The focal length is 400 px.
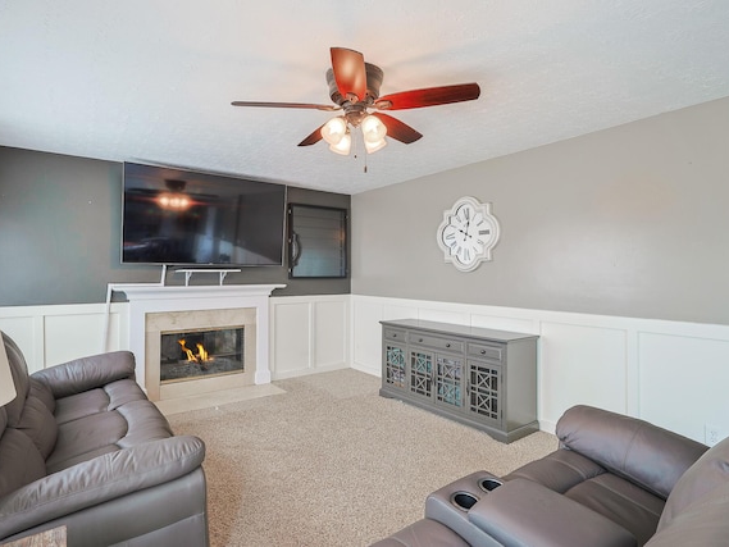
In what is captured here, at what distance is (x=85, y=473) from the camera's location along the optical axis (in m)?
1.41

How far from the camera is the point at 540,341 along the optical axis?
11.2 feet

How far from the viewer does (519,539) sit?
3.54 feet

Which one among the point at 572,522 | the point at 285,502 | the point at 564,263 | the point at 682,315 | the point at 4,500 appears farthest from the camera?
the point at 564,263

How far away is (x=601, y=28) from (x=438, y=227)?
8.35 ft

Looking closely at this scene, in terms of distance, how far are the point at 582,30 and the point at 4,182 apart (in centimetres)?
435

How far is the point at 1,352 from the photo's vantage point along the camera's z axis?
3.80 feet

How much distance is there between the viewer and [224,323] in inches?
176

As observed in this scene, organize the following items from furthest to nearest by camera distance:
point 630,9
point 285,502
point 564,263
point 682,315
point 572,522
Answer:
1. point 564,263
2. point 682,315
3. point 285,502
4. point 630,9
5. point 572,522

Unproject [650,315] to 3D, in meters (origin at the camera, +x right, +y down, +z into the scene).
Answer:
(1.98, 0.29, 2.81)

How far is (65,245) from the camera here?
11.8 ft

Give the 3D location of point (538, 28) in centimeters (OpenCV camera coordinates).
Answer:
(77, -108, 178)

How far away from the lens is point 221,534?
1.96 metres

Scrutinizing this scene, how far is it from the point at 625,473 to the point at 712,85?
7.22 ft

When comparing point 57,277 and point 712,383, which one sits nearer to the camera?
point 712,383

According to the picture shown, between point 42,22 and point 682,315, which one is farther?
point 682,315

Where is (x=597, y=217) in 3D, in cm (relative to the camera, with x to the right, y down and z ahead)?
(177, -43, 306)

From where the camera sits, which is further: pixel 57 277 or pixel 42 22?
pixel 57 277

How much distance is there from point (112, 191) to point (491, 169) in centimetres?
367

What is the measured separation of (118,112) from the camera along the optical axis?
2.62 meters

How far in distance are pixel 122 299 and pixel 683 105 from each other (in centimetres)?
481

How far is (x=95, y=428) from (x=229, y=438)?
1158 mm

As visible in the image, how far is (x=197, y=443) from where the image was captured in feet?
5.33
